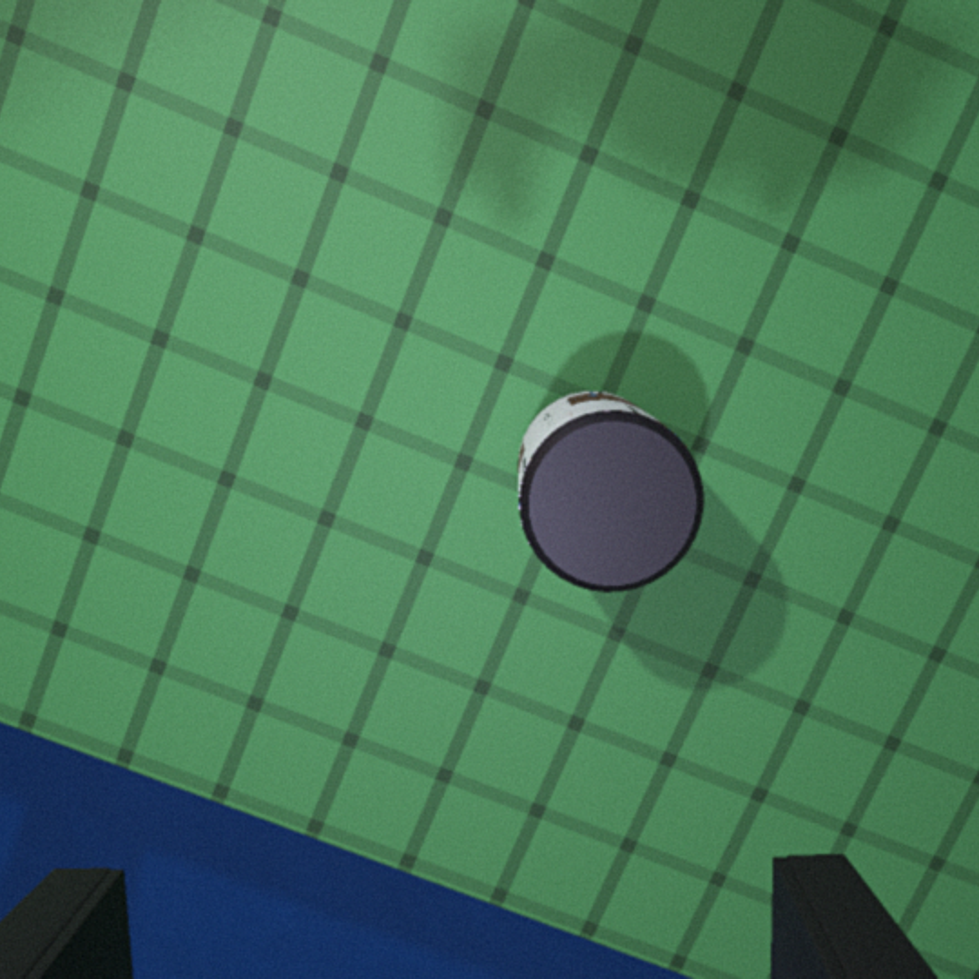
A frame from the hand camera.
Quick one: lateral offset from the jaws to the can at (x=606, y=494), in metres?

Right: 0.040 metres.

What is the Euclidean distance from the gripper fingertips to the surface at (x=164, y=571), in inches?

16.7 inches.

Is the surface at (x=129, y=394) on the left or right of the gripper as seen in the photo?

Left.

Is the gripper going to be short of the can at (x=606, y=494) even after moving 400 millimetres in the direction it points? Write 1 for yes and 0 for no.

0

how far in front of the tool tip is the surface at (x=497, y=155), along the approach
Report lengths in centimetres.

38.0 centimetres.

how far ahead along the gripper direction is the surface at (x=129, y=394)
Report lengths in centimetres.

38.1 centimetres.

